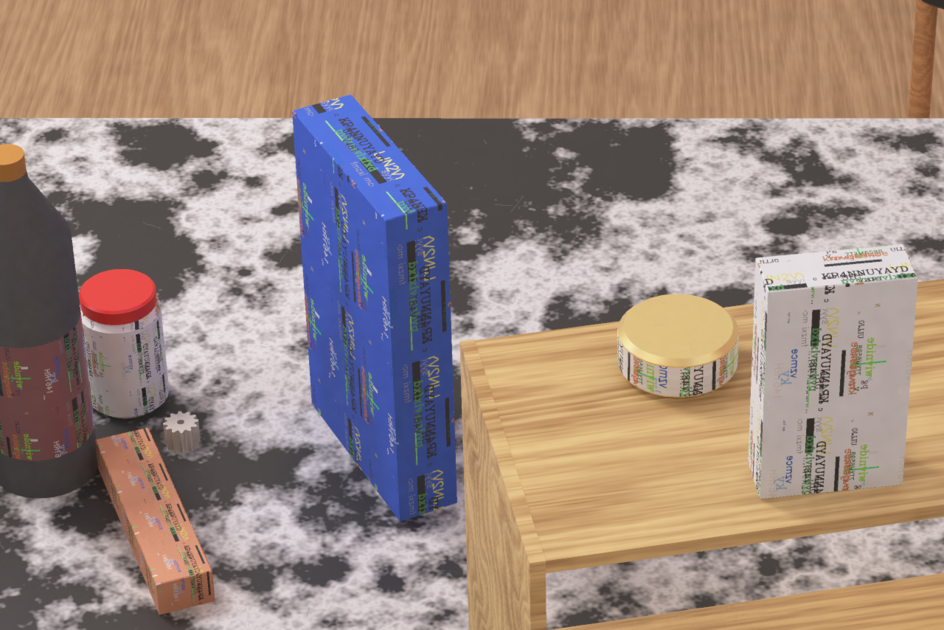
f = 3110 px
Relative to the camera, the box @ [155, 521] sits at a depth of 250 cm.
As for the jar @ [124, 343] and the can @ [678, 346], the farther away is the jar.
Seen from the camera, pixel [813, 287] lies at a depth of 199 cm.
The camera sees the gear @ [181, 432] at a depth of 261 cm.
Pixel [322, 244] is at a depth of 252 cm.
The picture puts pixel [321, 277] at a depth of 255 cm.
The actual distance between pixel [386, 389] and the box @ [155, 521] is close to 22 cm.
